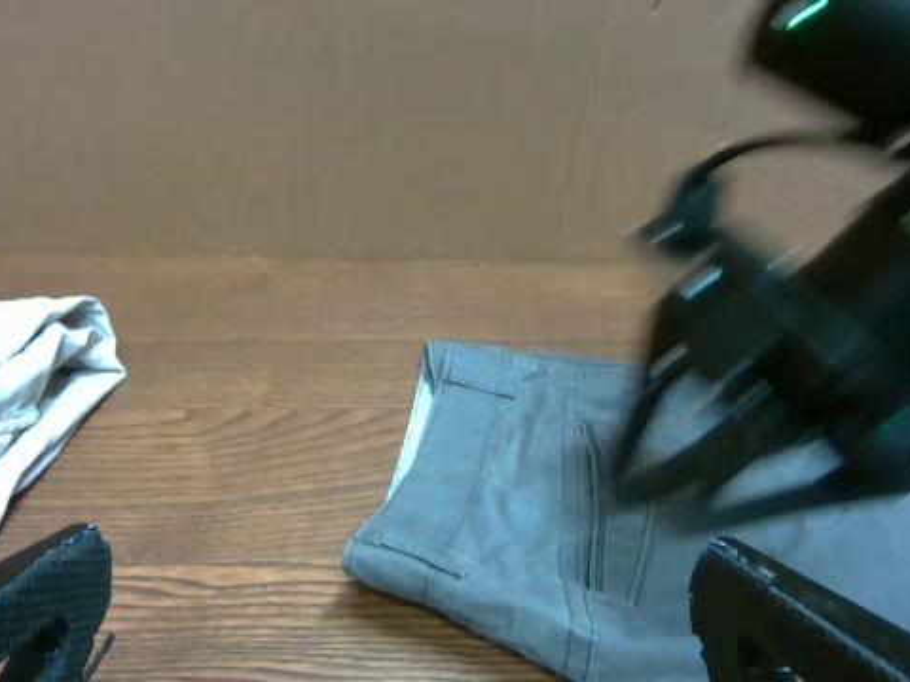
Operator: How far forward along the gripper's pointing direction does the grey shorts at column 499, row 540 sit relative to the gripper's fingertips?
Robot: 16 centimeters
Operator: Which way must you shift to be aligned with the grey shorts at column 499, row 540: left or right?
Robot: Right
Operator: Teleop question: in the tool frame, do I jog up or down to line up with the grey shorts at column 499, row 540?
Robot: Down
